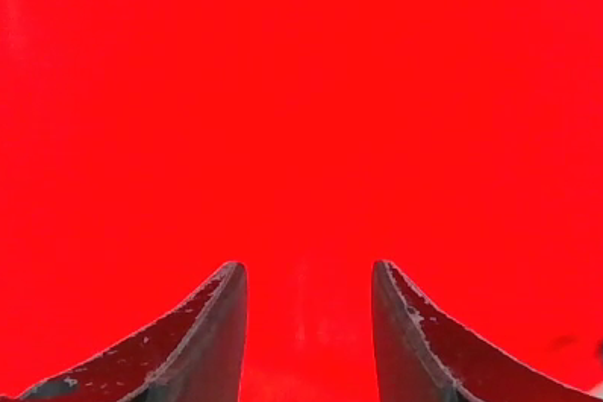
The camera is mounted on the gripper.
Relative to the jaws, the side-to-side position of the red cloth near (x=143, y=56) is six centimetres left.
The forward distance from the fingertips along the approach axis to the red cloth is ten centimetres.
